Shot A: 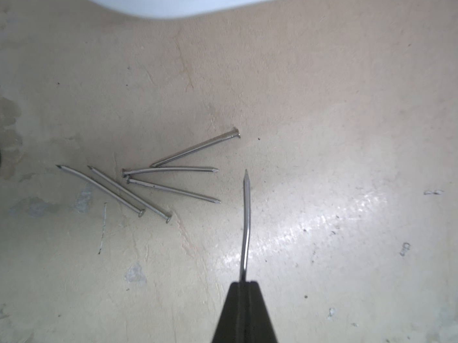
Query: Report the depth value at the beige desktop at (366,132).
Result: ~16.1 centimeters
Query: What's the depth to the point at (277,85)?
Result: ~16.2 centimeters
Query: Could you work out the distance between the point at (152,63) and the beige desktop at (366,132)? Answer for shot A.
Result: ~16.9 centimeters
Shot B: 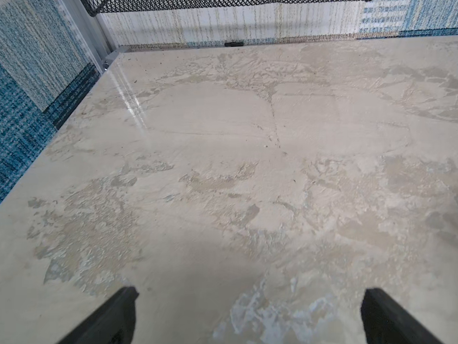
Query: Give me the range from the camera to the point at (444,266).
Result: ~14.4 centimeters
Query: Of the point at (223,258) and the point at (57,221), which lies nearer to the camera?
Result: the point at (223,258)
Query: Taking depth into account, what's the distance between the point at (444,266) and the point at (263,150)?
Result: ~16.0 centimeters
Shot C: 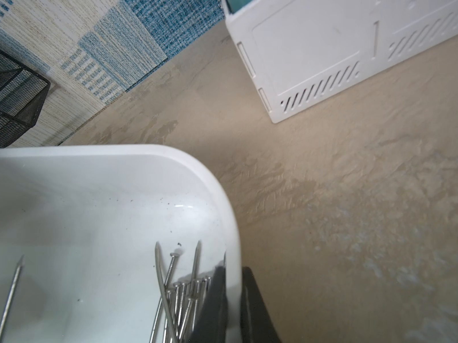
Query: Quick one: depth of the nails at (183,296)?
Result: ~13.0 centimeters
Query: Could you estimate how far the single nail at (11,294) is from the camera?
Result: ~15.4 centimeters
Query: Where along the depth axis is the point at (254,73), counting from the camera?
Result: ~13.8 centimeters
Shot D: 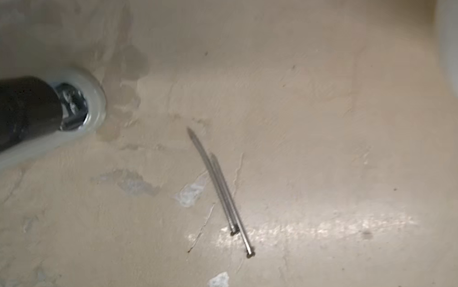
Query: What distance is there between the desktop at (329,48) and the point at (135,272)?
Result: ~19.6 centimeters
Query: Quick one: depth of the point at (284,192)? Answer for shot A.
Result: ~17.0 centimeters
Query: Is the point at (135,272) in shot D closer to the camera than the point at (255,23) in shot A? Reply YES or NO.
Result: NO
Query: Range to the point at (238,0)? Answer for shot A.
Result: ~15.8 centimeters
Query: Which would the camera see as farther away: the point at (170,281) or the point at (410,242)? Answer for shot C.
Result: the point at (170,281)
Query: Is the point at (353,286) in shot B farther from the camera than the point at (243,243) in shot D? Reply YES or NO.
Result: NO
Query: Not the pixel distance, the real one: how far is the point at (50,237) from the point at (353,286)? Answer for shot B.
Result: ~23.9 centimeters
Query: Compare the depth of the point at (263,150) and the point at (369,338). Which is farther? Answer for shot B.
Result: the point at (263,150)
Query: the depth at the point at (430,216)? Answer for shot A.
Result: ~16.4 centimeters
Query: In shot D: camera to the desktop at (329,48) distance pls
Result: ~19.1 centimeters
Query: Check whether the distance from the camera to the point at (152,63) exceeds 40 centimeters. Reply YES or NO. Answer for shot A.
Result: NO
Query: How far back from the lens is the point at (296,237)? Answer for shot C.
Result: ~12.9 centimeters
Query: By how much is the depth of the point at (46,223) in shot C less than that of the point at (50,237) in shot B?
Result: 4.8 centimeters
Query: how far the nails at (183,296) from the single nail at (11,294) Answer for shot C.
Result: ~14.1 centimeters
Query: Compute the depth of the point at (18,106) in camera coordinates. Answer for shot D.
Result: ~15.3 centimeters
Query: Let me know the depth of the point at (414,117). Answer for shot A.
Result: ~15.7 centimeters
